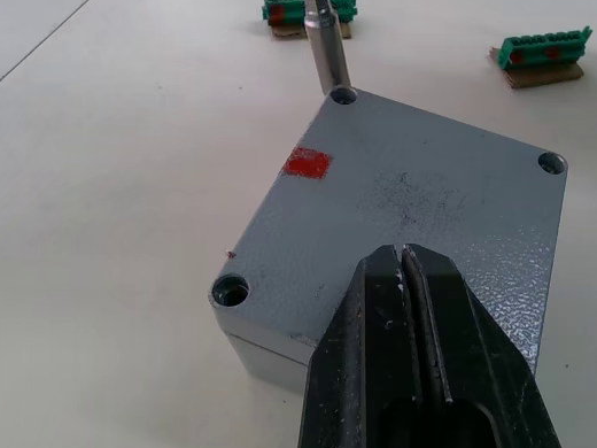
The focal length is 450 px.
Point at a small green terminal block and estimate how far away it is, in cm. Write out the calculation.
Position in the image: (525, 52)
Edge pixels: (498, 56), (584, 44)
Size in the image = √((584 - 498)² + (56 - 44)²) = 87 px
True size ≈ 4.4 cm
Depth = focal length · true size / size in the image = 450 · 4.4 / 87 = 22.8 cm
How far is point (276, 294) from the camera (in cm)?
9.8
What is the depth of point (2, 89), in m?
0.224
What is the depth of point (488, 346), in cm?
6.5
